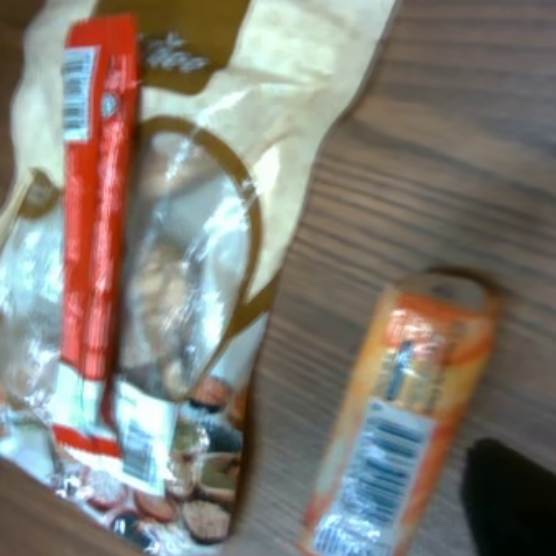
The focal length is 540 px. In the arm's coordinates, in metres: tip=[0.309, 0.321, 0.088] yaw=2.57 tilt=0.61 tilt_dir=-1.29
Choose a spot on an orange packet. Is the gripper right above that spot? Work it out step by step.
Orange packet: pixel (430, 336)
Spot straight below the gripper: (362, 363)
Error right in the image: about 0.028 m
Error up in the image: about 0.019 m
Image right, in the arm's axes = (cos(yaw), sin(yaw)) = (cos(2.57), sin(2.57)) = (-0.841, 0.541)
Image up, in the arm's axes = (-sin(yaw), cos(yaw)) = (-0.541, -0.841)
Move = error right * image right + error up * image up = 0.028 * (-0.841, 0.541) + 0.019 * (-0.541, -0.841) = (-0.034, -0.001) m
Goal = tip + move = (0.309, 0.321) + (-0.034, -0.001) = (0.275, 0.320) m
Distance to move = sqrt((-0.034)^2 + (-0.001)^2) = 0.034 m
Lined up (within 0.02 m)? 0.034 >= 0.02, so no
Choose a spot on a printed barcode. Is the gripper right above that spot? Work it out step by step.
Printed barcode: pixel (79, 56)
Spot straight below the gripper: (362, 363)
Error right in the image: about -0.091 m
Error up in the image: about 0.104 m
Image right, in the arm's axes = (cos(yaw), sin(yaw)) = (cos(2.57), sin(2.57)) = (-0.841, 0.541)
Image up, in the arm's axes = (-sin(yaw), cos(yaw)) = (-0.541, -0.841)
Move = error right * image right + error up * image up = -0.091 * (-0.841, 0.541) + 0.104 * (-0.541, -0.841) = (0.020, -0.137) m
Goal = tip + move = (0.309, 0.321) + (0.020, -0.137) = (0.329, 0.184) m
Distance to move = sqrt(0.020^2 + (-0.137)^2) = 0.138 m
Lined up (within 0.02 m)? 0.138 >= 0.02, so no
